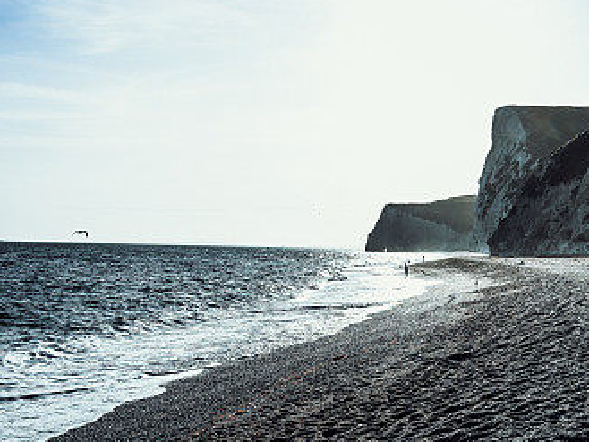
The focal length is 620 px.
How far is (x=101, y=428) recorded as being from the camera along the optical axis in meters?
12.8

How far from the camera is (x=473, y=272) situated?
5537 cm

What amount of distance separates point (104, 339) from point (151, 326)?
3.72m

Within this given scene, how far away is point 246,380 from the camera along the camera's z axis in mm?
16439

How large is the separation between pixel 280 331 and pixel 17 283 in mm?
36896

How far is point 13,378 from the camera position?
18.4 m

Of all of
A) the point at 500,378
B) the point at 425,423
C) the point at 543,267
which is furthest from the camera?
the point at 543,267

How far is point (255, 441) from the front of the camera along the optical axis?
10.4 metres

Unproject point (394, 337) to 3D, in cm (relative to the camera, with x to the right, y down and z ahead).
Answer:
(338, 395, 2047)

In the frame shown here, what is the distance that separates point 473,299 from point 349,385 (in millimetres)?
17591

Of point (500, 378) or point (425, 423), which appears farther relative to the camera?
point (500, 378)

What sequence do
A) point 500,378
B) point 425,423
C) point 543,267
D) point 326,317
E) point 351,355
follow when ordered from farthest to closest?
point 543,267 → point 326,317 → point 351,355 → point 500,378 → point 425,423

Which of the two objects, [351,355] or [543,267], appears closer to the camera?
[351,355]

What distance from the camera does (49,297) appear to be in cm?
4277

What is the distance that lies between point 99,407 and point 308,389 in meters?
5.07

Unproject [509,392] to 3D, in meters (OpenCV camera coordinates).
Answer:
(3.85, 3.09, 10.77)

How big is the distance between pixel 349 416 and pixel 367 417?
0.45 meters

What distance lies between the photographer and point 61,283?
5618cm

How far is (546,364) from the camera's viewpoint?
41.4 feet

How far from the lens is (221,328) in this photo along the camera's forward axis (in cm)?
2888

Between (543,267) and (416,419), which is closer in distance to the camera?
(416,419)

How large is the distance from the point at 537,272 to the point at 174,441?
1402 inches

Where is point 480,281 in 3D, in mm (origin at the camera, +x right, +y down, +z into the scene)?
(13051, 4374, 42736)
